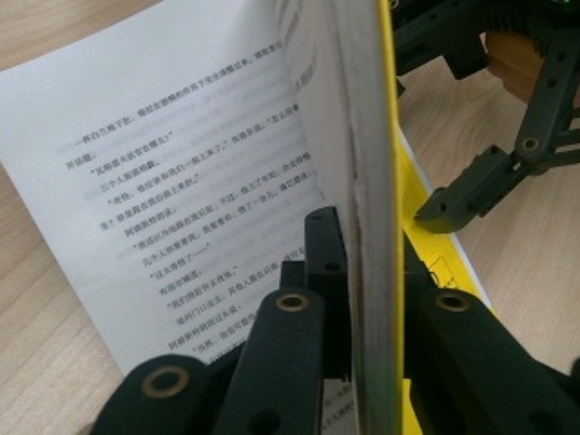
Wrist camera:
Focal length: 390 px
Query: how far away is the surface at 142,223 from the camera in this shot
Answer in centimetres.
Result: Somewhere near 16.5 centimetres.
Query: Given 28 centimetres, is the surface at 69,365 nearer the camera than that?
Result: yep
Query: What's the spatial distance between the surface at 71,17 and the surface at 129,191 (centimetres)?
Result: The distance is about 12.2 centimetres.
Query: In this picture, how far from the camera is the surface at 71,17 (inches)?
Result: About 8.7 inches.
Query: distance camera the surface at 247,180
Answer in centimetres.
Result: Close to 17.0 centimetres.
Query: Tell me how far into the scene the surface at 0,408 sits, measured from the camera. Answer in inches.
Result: I'd estimate 5.9 inches.
